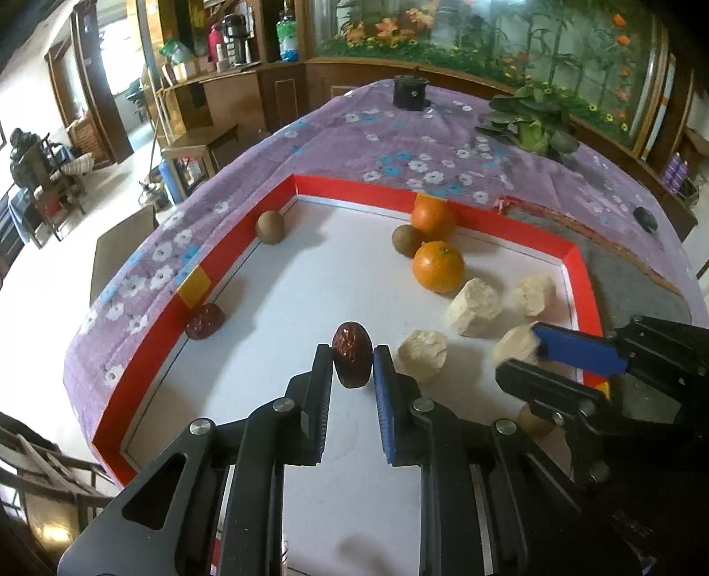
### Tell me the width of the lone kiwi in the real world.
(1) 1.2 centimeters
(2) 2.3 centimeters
2

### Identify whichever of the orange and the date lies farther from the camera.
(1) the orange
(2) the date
1

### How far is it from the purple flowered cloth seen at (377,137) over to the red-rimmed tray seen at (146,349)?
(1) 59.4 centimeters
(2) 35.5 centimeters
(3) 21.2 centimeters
2

